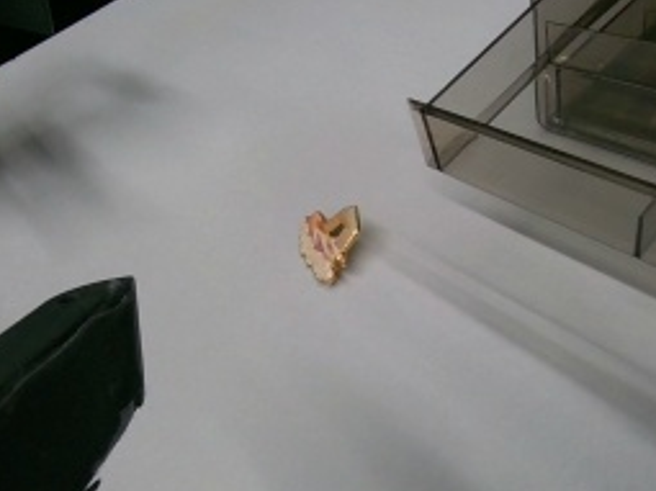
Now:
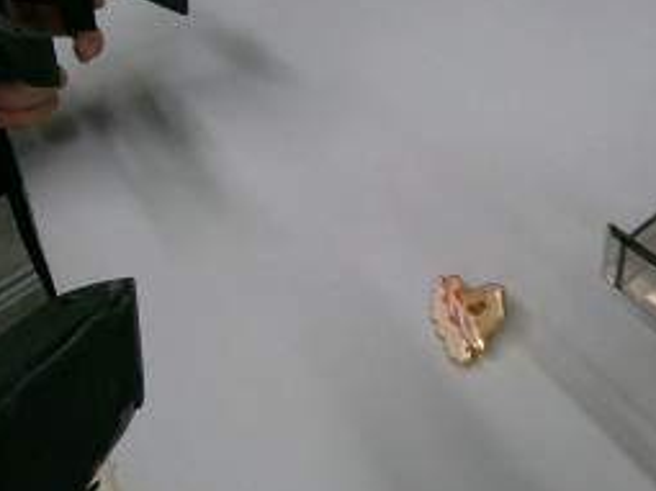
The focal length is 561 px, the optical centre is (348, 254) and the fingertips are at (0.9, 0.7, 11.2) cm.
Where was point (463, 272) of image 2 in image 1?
[324, 207]
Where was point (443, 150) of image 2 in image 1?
[305, 120]
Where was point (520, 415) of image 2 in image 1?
[383, 312]
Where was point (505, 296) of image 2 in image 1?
[358, 214]
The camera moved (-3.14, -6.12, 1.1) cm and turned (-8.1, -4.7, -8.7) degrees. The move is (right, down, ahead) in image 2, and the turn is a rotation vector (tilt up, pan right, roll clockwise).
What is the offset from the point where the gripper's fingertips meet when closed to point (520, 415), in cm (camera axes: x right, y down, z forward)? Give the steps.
In image 1: (383, 312)
Lens distortion: small
Without the rotation = (383, 312) rotated by (8.1, 4.7, 8.7) degrees = (426, 241)
Shift in y = 241 - 415 = -174 px
Pixels from centre = 241 - 254 = -13 px
Depth = (focal length * move down - pixels from centre * move ahead) / shift = (561 * (-6.12) - (-13) * 1.1) / (-174) = (-3433.32 - (-14.3)) / (-174) = -3419.02 / (-174) = 19.6 cm
Right of the camera = (x - centre x) * depth / focal length = (520 - 348) * 19.6 / 561 = 6.0 cm
Down from the camera = (y - centre y) * depth / focal length = (415 - 254) * 19.6 / 561 = 5.6 cm
Offset = (right, down, depth) - fingertips = (6.0, 5.6, 19.6) - (0.9, 0.7, 11.2) = (5.1, 4.9, 8.4) cm
Would closing now pinch that exact spot? no
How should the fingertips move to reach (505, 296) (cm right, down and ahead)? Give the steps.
In image 1: (358, 214)
Lens distortion: small
Without the rotation = (358, 214) rotated by (8.1, 4.7, 8.7) degrees = (417, 138)
Shift in y = 138 - 296 = -158 px
Pixels from centre = 138 - 254 = -116 px
Depth = (focal length * move down - pixels from centre * move ahead) / shift = (561 * (-6.12) - (-116) * 1.1) / (-158) = (-3433.32 - (-127.6)) / (-158) = -3305.72 / (-158) = 20.9 cm
Right of the camera = (x - centre x) * depth / focal length = (505 - 348) * 20.9 / 561 = 5.8 cm
Down from the camera = (y - centre y) * depth / focal length = (296 - 254) * 20.9 / 561 = 1.6 cm
Offset = (right, down, depth) - fingertips = (5.8, 1.6, 20.9) - (0.9, 0.7, 11.2) = (4.9, 0.9, 9.7) cm
Would closing now pinch that exact spot? no
